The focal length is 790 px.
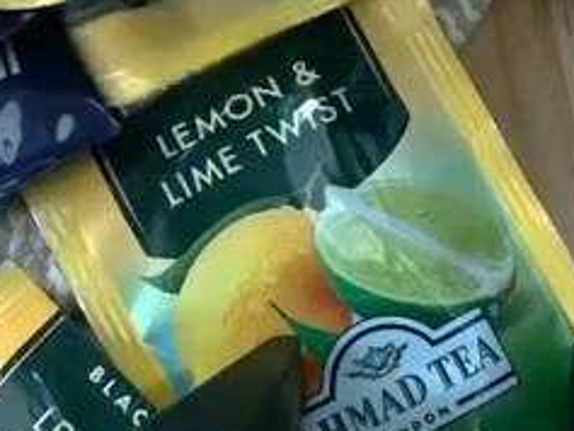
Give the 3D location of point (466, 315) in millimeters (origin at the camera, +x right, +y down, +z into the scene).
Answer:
(25, 14, 107)

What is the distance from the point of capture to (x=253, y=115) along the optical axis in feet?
0.387

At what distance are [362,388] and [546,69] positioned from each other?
0.060 m

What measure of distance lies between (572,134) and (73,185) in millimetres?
76

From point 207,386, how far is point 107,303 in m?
0.034

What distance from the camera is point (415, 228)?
11.1 cm

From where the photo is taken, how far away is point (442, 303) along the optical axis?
108 mm

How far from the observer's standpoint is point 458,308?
0.108 meters

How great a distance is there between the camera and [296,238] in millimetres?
113

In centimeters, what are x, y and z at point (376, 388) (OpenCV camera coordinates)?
(1.3, 2.4, 10.7)

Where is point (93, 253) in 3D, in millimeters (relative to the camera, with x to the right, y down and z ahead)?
(-28, 6, 118)

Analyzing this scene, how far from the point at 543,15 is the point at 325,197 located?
0.050 metres

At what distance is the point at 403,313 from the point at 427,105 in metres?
0.032

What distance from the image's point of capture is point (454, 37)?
0.404 feet

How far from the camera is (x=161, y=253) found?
0.116 metres

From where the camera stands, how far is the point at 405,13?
12.0cm

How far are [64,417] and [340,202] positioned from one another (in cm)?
4.8

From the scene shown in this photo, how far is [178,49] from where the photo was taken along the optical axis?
11.7 cm
